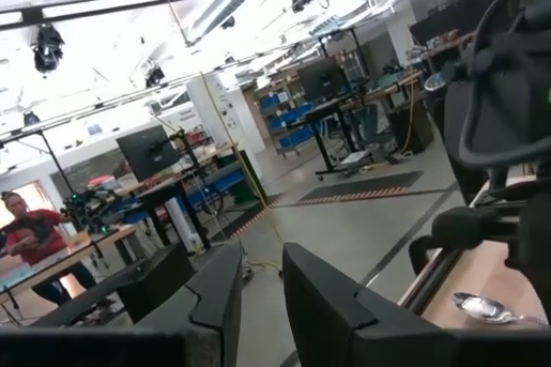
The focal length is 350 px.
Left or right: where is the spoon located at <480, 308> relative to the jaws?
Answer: right
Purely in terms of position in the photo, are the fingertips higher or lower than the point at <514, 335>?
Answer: higher
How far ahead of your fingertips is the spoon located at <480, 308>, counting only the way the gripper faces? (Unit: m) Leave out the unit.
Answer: 0.246
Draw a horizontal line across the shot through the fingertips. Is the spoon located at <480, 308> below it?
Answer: yes
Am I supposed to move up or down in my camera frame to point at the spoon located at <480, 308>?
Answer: down
